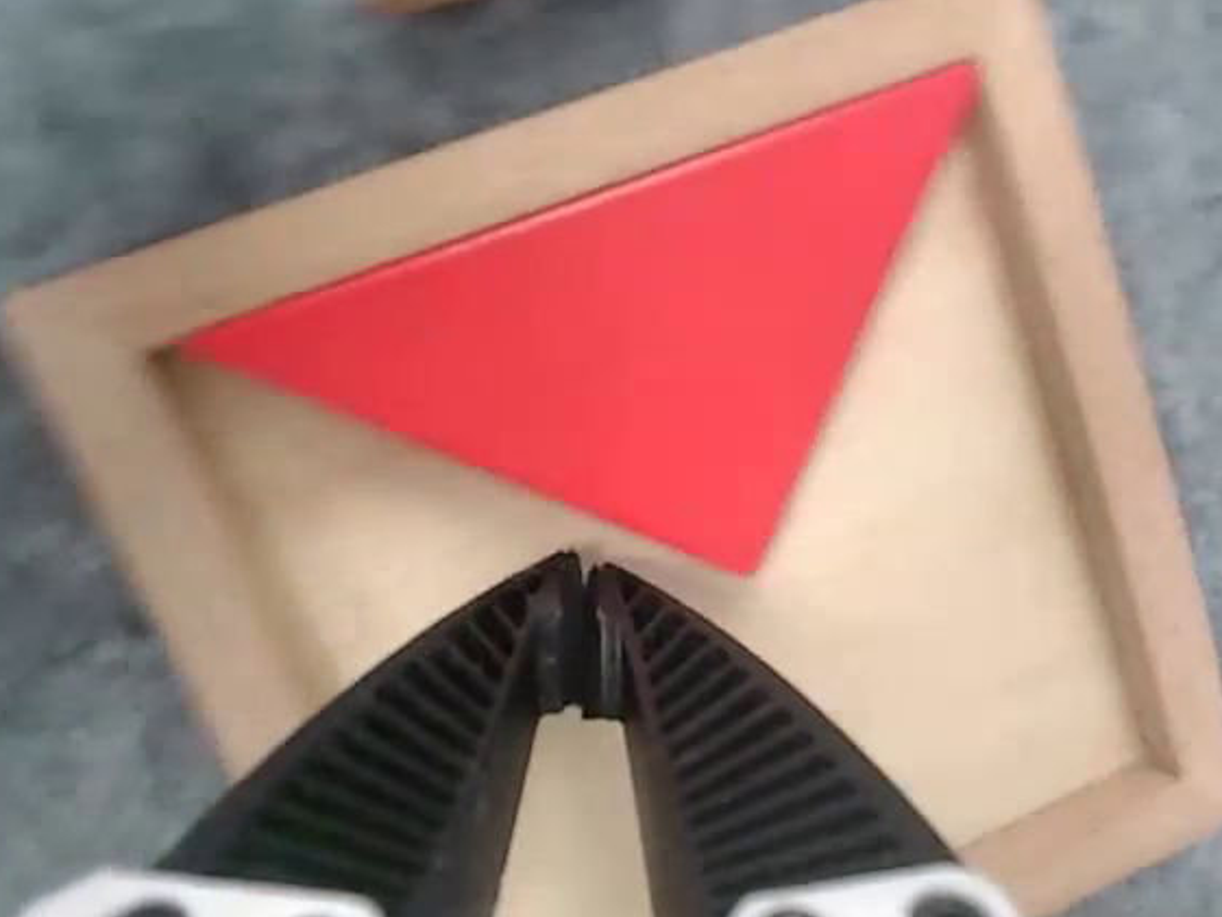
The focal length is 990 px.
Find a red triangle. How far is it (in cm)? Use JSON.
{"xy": [615, 367], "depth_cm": 12.3}
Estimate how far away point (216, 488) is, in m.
0.118
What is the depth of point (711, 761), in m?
0.093
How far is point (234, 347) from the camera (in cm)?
11.3
